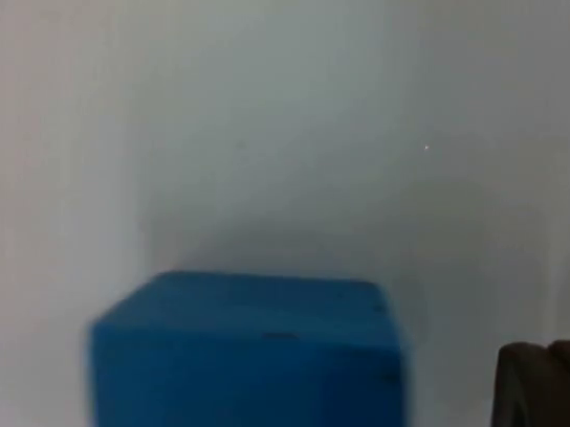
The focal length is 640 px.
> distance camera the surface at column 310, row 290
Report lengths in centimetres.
Maybe 13.7 cm.
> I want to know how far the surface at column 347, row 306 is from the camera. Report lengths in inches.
I'd estimate 4.9 in.
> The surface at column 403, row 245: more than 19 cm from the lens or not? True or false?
False
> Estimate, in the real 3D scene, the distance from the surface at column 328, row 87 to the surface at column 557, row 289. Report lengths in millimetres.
Around 70 mm.
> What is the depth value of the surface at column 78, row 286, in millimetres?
It's 154 mm away.
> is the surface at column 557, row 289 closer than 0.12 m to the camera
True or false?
False
